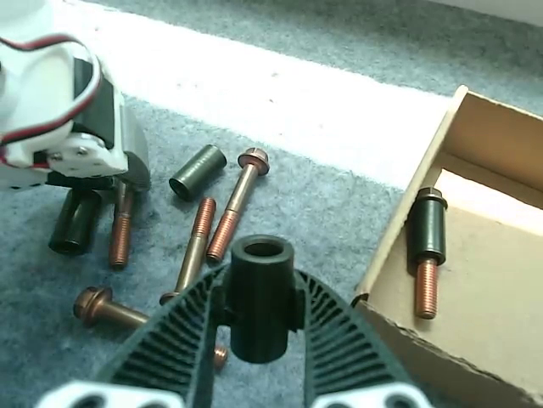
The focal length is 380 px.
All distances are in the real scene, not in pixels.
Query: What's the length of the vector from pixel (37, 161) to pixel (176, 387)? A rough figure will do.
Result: 4 inches
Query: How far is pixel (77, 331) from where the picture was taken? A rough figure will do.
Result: 7 inches
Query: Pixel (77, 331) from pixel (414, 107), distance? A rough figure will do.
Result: 10 inches
